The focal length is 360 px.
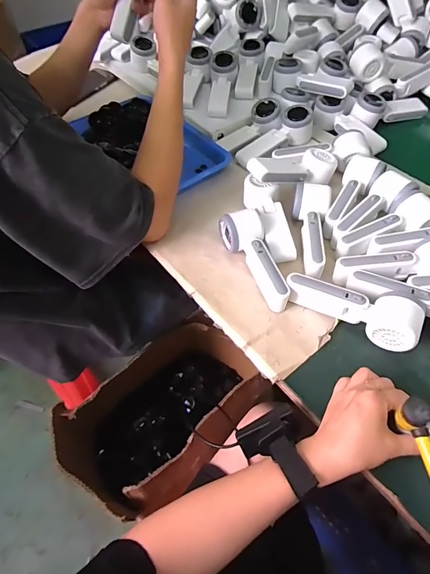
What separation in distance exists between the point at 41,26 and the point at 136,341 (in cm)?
226.1

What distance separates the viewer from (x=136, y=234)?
52.0cm

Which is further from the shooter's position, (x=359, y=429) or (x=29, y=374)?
(x=29, y=374)

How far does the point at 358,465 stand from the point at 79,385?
867 millimetres

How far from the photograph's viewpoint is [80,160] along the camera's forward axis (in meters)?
0.434

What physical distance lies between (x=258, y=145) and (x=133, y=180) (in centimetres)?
31.1

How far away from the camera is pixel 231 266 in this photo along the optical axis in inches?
21.48

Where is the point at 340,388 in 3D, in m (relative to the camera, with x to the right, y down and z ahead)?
(0.142, 0.115, 0.411)

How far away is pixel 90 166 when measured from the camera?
0.448 metres

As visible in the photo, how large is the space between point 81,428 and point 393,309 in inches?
27.07

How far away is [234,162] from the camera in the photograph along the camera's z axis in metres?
0.692

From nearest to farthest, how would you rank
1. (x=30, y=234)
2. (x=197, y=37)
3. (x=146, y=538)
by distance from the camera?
(x=146, y=538)
(x=30, y=234)
(x=197, y=37)

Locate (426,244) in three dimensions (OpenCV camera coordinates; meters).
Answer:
(0.290, -0.058, 0.497)

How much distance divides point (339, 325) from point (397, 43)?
2.386ft

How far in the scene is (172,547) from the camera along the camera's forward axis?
335 mm

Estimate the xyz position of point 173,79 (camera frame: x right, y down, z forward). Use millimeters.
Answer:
(-61, -309, 539)

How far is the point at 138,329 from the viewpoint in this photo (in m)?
0.722

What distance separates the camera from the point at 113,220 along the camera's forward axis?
0.474m

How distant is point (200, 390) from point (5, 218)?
28.06 inches

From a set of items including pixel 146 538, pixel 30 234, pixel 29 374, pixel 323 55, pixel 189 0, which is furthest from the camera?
pixel 29 374

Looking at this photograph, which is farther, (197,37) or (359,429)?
(197,37)

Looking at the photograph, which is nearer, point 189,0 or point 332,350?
point 332,350

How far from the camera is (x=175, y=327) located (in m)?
0.816
